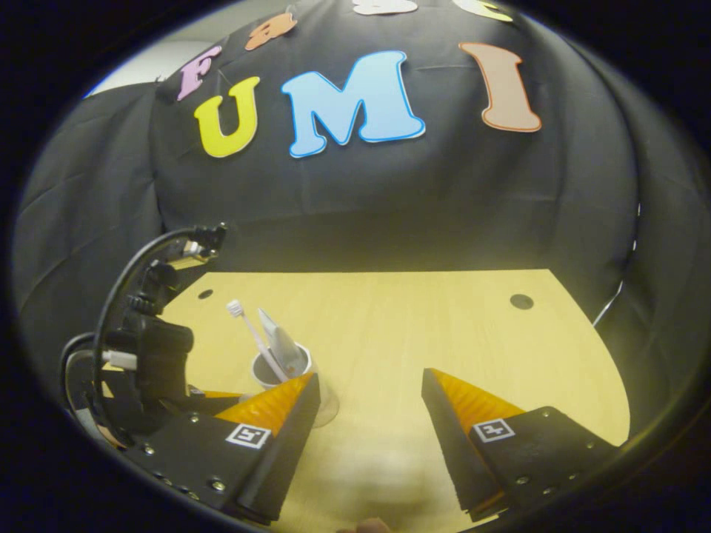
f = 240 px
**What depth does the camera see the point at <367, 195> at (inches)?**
21.2in

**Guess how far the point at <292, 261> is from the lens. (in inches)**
28.4in

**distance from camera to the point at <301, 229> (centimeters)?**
65.7cm

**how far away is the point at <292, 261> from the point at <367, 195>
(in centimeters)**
33.8cm

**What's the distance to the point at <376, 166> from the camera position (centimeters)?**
49.3cm

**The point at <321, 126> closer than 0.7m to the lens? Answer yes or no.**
yes

